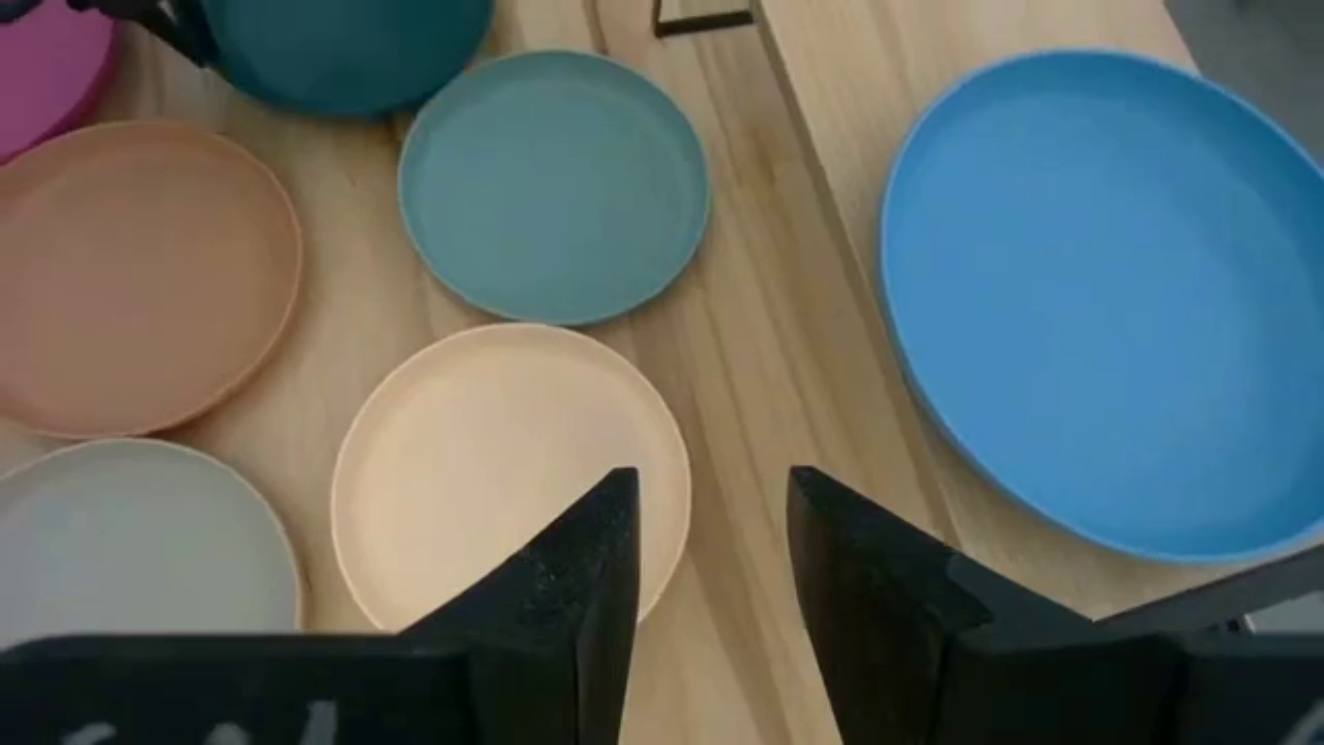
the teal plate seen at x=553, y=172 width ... 19.2 centimetres
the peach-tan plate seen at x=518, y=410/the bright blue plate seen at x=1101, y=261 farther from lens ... the peach-tan plate
